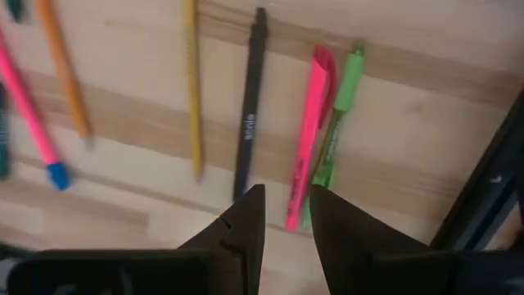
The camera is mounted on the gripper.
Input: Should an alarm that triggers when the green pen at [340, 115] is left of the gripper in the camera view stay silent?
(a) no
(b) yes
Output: (b)
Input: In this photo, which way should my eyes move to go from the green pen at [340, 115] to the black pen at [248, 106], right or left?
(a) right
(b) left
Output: (b)
